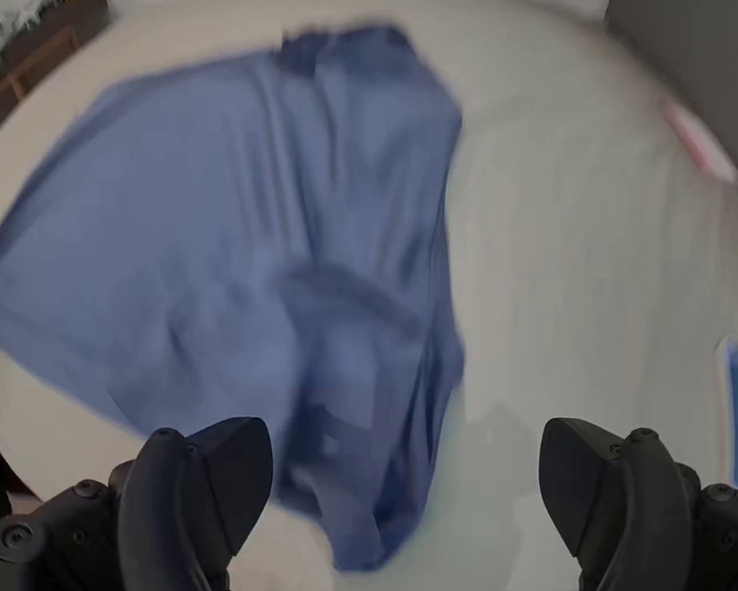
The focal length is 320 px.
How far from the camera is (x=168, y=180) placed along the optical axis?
0.951 feet

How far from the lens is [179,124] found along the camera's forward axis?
0.337 m

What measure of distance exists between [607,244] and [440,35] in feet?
1.548

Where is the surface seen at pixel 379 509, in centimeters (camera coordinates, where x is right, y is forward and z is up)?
(0.3, 16.3, -12.4)

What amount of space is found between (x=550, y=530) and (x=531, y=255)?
0.681 ft

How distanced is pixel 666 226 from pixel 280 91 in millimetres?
500

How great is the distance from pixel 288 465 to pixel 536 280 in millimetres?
220

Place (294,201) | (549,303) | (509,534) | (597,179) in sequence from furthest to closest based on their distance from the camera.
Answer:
(597,179) > (294,201) > (549,303) > (509,534)

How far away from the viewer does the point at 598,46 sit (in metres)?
0.524

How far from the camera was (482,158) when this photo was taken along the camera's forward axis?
29.0 centimetres

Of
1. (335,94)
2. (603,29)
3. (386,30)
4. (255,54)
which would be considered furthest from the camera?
(603,29)

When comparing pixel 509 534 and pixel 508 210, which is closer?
pixel 509 534

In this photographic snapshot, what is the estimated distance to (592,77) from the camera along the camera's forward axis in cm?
41.2

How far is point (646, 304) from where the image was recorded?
21.4 centimetres

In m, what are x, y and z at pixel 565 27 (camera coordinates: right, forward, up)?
(0.519, 0.569, 0.744)

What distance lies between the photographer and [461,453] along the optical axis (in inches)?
7.03

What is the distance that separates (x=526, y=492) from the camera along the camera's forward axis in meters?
0.163

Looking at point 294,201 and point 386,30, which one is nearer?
point 294,201

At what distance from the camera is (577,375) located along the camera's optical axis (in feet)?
0.638

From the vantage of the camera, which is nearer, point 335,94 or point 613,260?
point 613,260

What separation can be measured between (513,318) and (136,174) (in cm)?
41.5

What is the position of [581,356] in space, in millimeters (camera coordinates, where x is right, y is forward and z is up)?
(153, 200, -47)

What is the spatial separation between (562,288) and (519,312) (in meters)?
0.048
